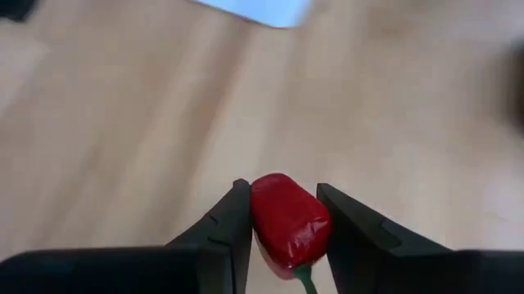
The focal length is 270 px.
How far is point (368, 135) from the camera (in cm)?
21.6
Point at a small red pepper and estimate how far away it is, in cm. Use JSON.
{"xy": [291, 217], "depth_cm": 8.3}
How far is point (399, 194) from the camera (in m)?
0.204
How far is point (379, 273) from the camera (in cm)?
6.3
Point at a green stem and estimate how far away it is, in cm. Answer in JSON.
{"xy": [303, 270], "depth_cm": 7.9}
